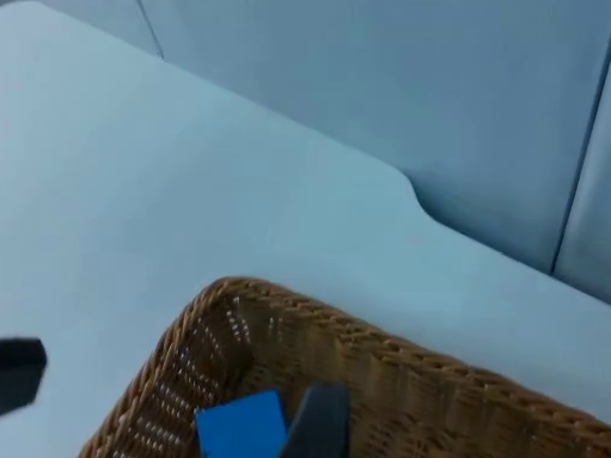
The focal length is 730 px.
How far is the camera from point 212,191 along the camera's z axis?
59.6cm

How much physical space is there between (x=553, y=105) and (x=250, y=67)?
270mm

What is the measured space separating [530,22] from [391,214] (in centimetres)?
20.0

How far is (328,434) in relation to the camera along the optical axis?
3.79 inches

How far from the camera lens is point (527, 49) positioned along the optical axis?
408 millimetres

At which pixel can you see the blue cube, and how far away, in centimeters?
[238, 441], 40.9 centimeters

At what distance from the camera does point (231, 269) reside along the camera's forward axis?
550 millimetres

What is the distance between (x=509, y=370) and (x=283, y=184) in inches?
9.05

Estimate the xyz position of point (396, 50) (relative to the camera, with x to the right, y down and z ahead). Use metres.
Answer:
(0.059, -0.117, 0.478)

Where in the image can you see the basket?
[423,383]

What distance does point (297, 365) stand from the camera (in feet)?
1.569

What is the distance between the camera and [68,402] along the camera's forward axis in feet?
1.666

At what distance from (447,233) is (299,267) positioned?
0.372ft

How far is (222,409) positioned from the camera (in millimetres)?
421

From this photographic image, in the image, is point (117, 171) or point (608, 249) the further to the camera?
point (117, 171)

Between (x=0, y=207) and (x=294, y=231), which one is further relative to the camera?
(x=0, y=207)

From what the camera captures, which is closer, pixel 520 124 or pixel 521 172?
pixel 520 124

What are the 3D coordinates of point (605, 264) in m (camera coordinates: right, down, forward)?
(0.211, 0.025, 0.509)

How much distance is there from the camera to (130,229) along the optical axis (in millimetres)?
586
